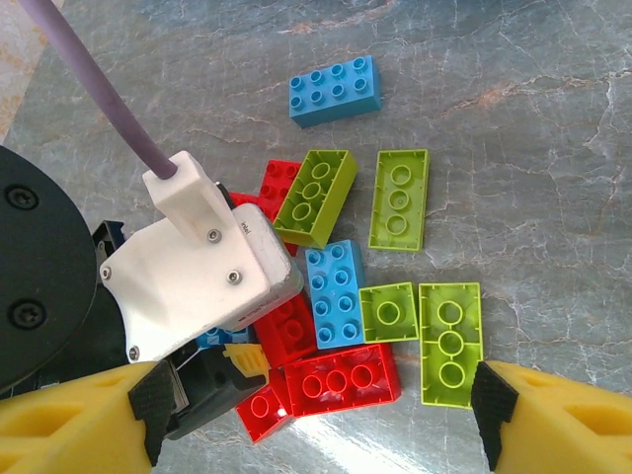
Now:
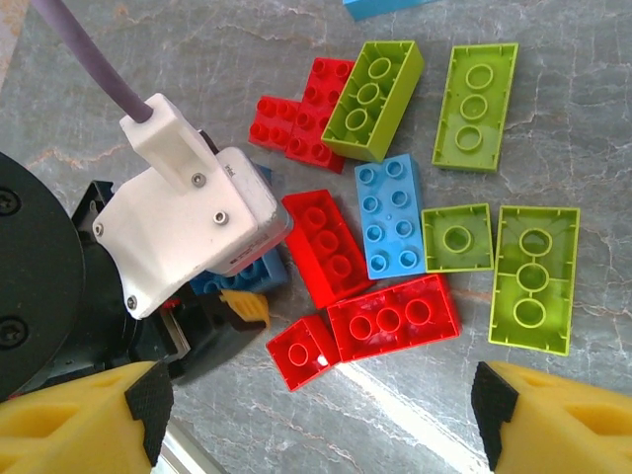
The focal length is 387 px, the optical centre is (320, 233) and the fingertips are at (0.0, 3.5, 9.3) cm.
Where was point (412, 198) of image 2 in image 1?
[352, 278]
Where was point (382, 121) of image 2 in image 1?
[323, 213]
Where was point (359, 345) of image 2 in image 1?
[310, 402]
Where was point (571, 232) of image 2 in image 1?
[475, 303]
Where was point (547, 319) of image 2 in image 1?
[466, 379]
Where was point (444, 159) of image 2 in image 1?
[378, 243]
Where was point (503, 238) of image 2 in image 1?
[424, 311]
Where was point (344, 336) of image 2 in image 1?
[297, 393]
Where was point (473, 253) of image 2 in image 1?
[402, 324]
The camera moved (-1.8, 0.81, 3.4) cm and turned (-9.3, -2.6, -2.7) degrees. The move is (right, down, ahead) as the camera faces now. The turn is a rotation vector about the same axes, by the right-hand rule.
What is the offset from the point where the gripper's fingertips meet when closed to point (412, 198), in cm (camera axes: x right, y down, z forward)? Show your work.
Match in image 1: (352, 278)
Lens distortion: small
With the camera's turn undone = (352, 278) rotated by (9.3, 2.6, 2.7) degrees = (369, 217)
Disparity in x = 369 − 412 = -43 px
Pixels from centre = 369 − 320 = 49 px
Depth = (focal length × move right − pixels from centre × move ahead) ÷ disparity = (387 × (-1.8) − 49 × 3.4) ÷ (-43) = (-696.6 − 166.6) ÷ (-43) = -863.2 ÷ (-43) = 20.1 cm
Right of the camera = (x − centre x) × depth ÷ focal length = (412 − 320) × 20.1 ÷ 387 = 4.8 cm
Down from the camera = (y − centre y) × depth ÷ focal length = (198 − 233) × 20.1 ÷ 387 = -1.8 cm
From the fingertips = (right, down, depth) − fingertips = (4.8, -1.8, 20.1) − (0.0, 3.5, 9.3) = (4.8, -5.3, 10.8) cm
Between the fingers? no
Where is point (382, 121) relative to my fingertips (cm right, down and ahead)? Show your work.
Match in image 1: (323, 213)
Lens distortion: small
With the camera's turn undone = (323, 213) rotated by (9.3, 2.6, 2.7) degrees = (343, 149)
Disparity in x = 343 − 382 = -39 px
Pixels from centre = 343 − 320 = 23 px
Depth = (focal length × move right − pixels from centre × move ahead) ÷ disparity = (387 × (-1.8) − 23 × 3.4) ÷ (-39) = (-696.6 − 78.2) ÷ (-39) = -774.8 ÷ (-39) = 19.9 cm
Right of the camera = (x − centre x) × depth ÷ focal length = (382 − 320) × 19.9 ÷ 387 = 3.2 cm
Down from the camera = (y − centre y) × depth ÷ focal length = (121 − 233) × 19.9 ÷ 387 = -5.8 cm
From the fingertips = (right, down, depth) − fingertips = (3.2, -5.8, 19.9) − (0.0, 3.5, 9.3) = (3.2, -9.3, 10.6) cm
Between the fingers? no
